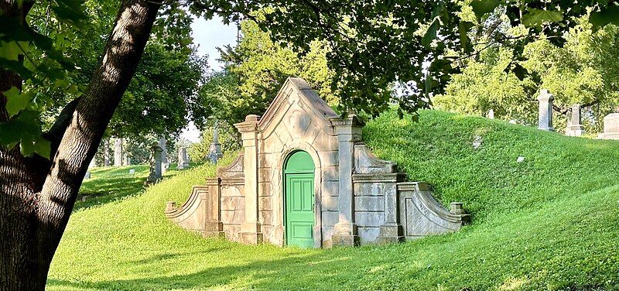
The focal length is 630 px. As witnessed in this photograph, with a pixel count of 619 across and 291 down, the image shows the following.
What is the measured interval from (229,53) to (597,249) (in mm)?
24314

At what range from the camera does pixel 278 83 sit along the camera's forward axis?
28.5 metres

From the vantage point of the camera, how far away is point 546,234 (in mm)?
9406

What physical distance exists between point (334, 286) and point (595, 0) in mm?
7625

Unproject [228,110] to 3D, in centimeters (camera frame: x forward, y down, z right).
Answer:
(2973, -165, -380)

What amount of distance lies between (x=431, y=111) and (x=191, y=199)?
7.87m

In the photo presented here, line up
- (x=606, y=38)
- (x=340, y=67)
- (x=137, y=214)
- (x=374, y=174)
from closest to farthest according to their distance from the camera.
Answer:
1. (x=340, y=67)
2. (x=374, y=174)
3. (x=137, y=214)
4. (x=606, y=38)

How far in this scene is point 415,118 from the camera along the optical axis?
587 centimetres

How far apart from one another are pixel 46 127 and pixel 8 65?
70.2ft

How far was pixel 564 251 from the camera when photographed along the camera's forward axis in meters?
8.23

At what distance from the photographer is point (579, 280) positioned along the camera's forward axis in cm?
715

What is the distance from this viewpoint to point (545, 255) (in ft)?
27.3

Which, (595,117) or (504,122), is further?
(595,117)

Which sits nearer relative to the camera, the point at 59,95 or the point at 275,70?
the point at 59,95

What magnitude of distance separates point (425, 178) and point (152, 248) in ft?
22.3

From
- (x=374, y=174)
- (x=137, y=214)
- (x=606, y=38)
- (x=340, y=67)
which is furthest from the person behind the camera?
(x=606, y=38)

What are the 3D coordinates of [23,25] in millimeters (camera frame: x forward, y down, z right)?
(1853, -352, -837)

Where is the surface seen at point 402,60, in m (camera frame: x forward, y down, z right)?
(6.05, -0.81, 0.89)

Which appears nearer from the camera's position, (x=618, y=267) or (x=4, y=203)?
(x=4, y=203)

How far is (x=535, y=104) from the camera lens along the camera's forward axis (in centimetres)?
3203

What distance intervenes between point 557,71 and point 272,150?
18586 millimetres

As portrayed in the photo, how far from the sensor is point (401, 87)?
6.35 m

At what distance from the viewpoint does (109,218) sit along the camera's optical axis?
60.3 ft
